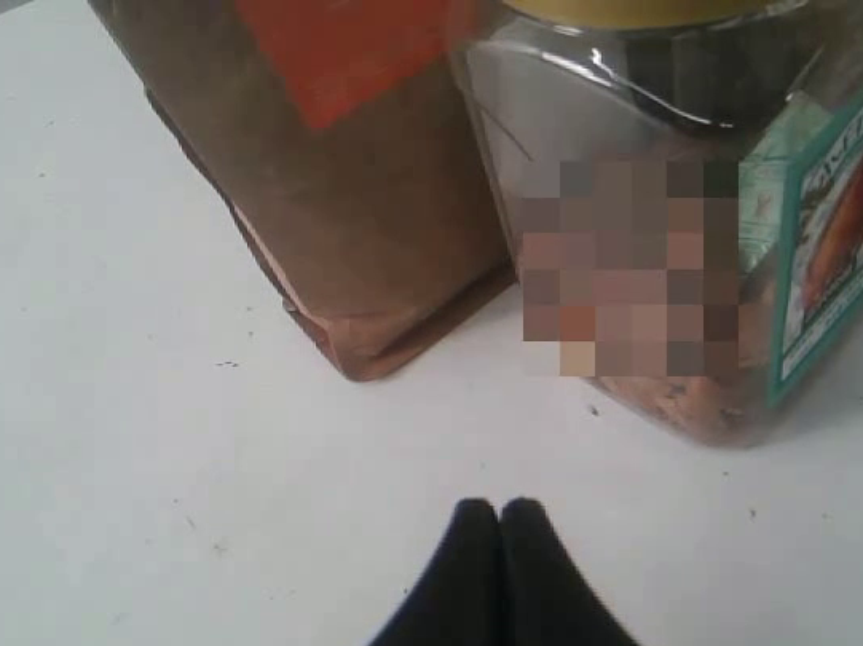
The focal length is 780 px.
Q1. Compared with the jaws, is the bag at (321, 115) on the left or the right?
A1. It's left for the bag at (321, 115).

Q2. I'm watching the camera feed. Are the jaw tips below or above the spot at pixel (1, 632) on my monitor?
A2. In the image, the jaw tips are above the spot at pixel (1, 632).

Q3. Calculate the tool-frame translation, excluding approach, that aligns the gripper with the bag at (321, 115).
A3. The gripper should go 4.7cm to the left and 5.6cm up.

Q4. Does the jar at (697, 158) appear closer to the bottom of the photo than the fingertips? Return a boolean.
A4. False.

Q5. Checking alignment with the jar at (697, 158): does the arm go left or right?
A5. Right, that's it.

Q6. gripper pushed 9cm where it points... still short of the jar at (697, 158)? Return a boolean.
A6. False

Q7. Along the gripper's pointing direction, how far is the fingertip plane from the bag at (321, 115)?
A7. 12.3cm in the pointing direction.

